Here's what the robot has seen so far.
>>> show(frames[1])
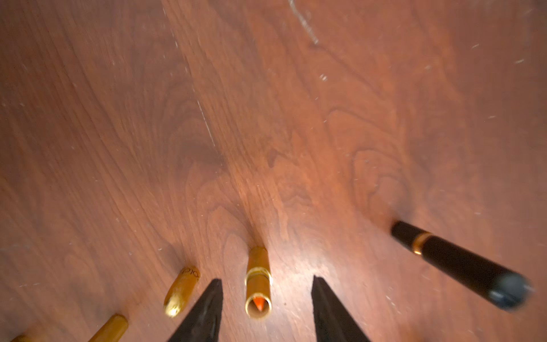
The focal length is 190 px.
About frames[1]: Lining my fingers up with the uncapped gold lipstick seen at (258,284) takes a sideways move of 8 millimetres to the left.
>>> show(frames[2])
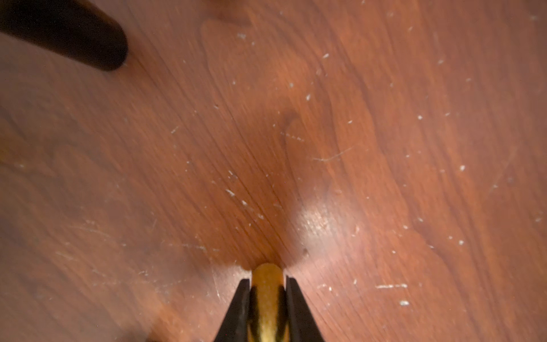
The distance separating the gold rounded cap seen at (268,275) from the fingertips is 7 millimetres.
